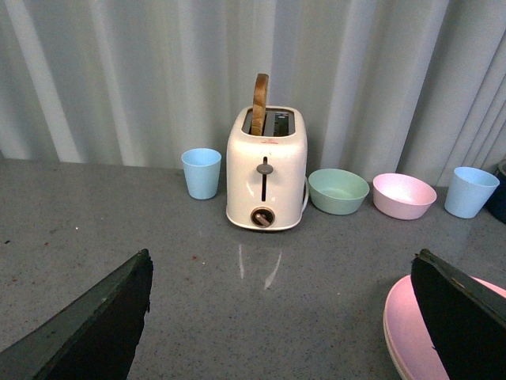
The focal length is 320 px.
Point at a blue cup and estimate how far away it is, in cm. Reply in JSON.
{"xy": [204, 185], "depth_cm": 63.1}
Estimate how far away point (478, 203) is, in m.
0.599
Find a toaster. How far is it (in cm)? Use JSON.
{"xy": [267, 191], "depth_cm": 50.1}
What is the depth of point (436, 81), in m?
0.620
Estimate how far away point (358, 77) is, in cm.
62.8
